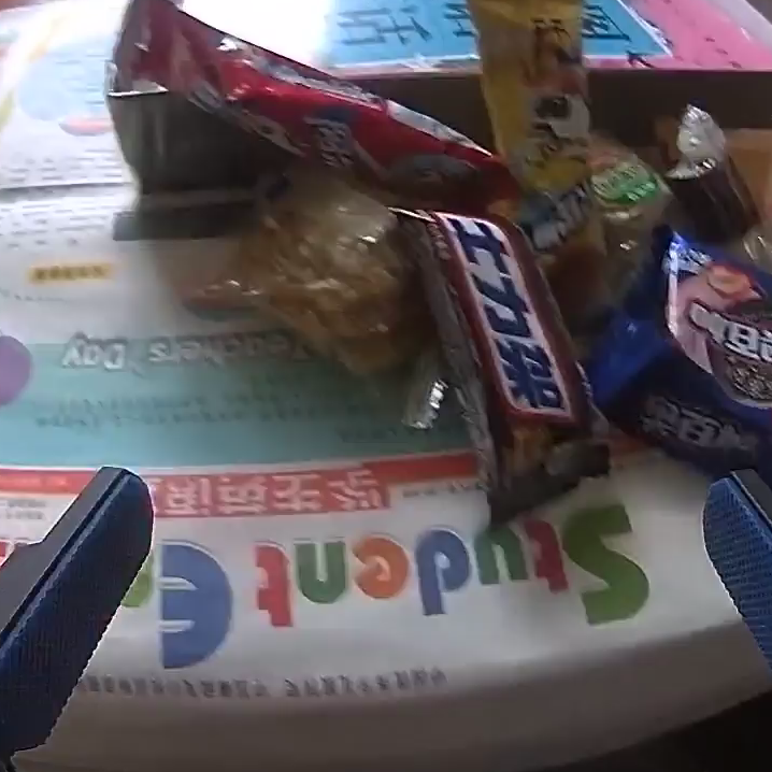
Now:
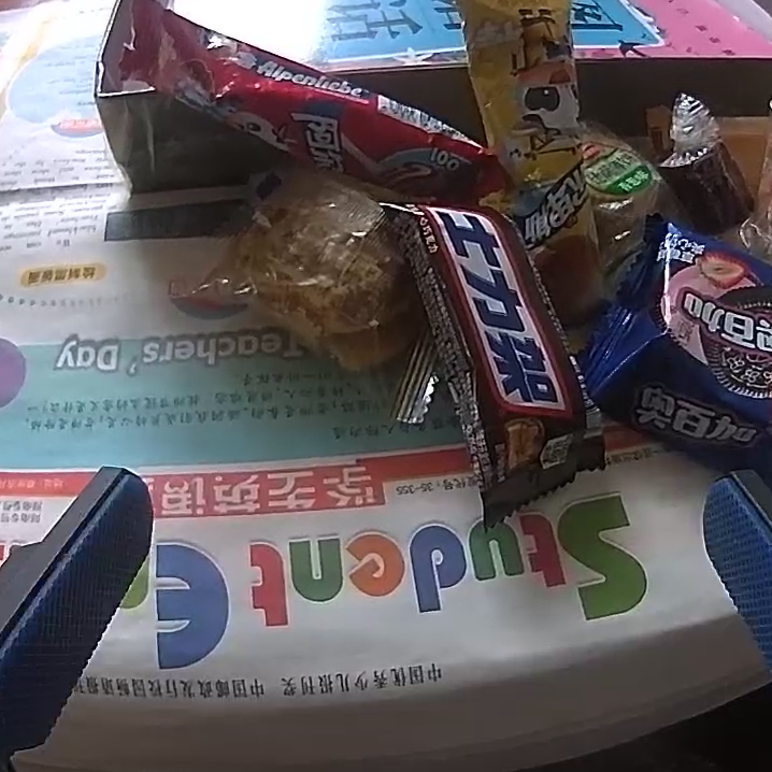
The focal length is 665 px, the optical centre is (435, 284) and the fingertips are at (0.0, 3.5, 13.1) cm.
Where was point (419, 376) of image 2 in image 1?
[427, 382]
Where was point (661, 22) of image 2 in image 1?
[669, 33]
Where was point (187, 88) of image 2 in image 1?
[199, 90]
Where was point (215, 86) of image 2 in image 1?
[227, 88]
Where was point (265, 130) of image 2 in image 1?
[276, 133]
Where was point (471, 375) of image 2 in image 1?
[479, 381]
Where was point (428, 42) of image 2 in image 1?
[437, 49]
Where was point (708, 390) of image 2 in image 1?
[712, 399]
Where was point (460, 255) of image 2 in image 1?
[470, 261]
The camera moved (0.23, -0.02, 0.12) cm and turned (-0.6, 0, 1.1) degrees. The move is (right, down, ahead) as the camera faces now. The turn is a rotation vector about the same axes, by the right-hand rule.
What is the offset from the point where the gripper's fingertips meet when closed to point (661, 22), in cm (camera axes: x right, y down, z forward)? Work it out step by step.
In image 1: (669, 33)
Lens distortion: too large to triangulate
Depth ≈ 30.3 cm
Right of the camera ≈ 11.4 cm
Down from the camera ≈ -13.2 cm
From the fingertips = (right, down, depth) − fingertips = (11.4, -13.2, 30.3) − (0.0, 3.5, 13.1) = (11.4, -16.7, 17.2) cm
Is that point where the fingertips would close? no
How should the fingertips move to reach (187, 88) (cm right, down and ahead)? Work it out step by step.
In image 1: (199, 90)
Lens distortion: too large to triangulate
Depth ≈ 16.7 cm
Right of the camera ≈ -6.8 cm
Down from the camera ≈ -5.3 cm
From the fingertips = (right, down, depth) − fingertips = (-6.8, -5.3, 16.7) − (0.0, 3.5, 13.1) = (-6.8, -8.8, 3.6) cm
Is that point where the fingertips would close? no
